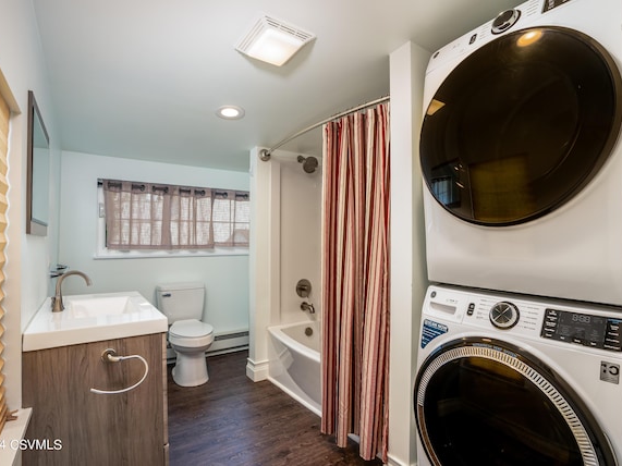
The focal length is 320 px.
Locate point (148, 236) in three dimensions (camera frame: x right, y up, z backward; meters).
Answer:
(-1.68, -0.04, -3.28)

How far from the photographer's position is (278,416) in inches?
87.7

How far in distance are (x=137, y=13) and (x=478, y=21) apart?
52.5 inches

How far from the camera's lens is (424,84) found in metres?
1.40

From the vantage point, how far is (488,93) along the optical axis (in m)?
1.02

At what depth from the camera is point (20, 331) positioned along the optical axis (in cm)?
113

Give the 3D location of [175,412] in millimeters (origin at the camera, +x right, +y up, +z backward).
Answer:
(-983, -1306, -2312)

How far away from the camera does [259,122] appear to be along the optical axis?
2.29 m

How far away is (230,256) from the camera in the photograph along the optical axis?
3745 millimetres

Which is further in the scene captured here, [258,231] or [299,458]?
[258,231]

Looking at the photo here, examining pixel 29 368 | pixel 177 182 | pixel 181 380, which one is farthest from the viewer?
pixel 177 182

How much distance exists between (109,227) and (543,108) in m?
3.45

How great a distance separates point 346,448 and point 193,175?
2.99 m

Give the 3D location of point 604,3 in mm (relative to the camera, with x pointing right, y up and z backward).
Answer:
(784, 613, -833)

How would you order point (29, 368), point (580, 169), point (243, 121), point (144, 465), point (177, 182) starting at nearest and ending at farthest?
point (580, 169)
point (29, 368)
point (144, 465)
point (243, 121)
point (177, 182)

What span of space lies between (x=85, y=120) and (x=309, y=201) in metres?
1.90

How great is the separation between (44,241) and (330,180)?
1.69m

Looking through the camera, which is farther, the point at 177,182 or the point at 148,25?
the point at 177,182

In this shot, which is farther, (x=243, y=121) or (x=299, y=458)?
(x=243, y=121)

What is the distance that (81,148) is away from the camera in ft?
9.57

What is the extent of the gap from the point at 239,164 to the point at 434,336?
2.89 m

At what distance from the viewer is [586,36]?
842mm

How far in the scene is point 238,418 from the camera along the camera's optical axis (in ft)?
7.25
